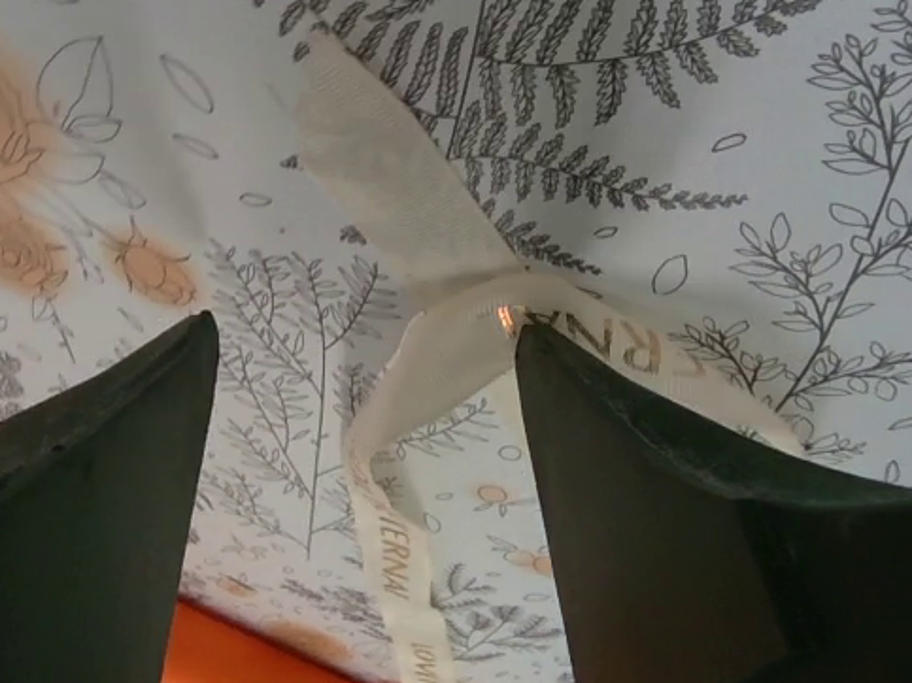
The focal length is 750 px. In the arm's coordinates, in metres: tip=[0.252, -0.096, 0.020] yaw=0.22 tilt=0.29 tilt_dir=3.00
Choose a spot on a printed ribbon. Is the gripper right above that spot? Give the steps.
Printed ribbon: at (367, 149)
Where the gripper would land: (379, 297)
Error right in the picture ~ -0.002 m
Error up in the picture ~ 0.038 m
Picture right, in the arm's axes = (cos(yaw), sin(yaw)) = (cos(0.22), sin(0.22)) = (0.976, 0.218)
Picture up, in the arm's axes = (-sin(yaw), cos(yaw)) = (-0.218, 0.976)
Move = error right * picture right + error up * picture up = -0.002 * (0.976, 0.218) + 0.038 * (-0.218, 0.976) = (-0.010, 0.037) m
Goal = tip + move = (0.252, -0.096) + (-0.010, 0.037) = (0.242, -0.059) m
Length of the move = sqrt((-0.010)**2 + 0.037**2) = 0.038 m
Lined up (within 0.02 m)? 0.038 >= 0.02, so no
